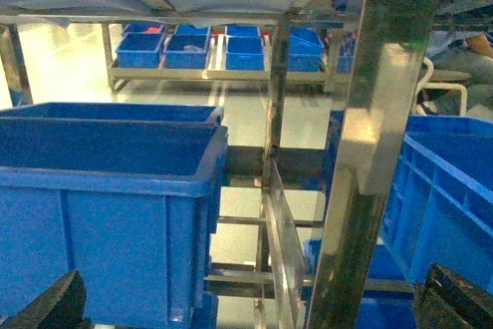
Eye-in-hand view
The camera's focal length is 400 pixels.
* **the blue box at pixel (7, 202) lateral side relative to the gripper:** left
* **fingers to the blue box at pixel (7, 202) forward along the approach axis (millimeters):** 260
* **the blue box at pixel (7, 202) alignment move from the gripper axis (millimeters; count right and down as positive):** -211, 137
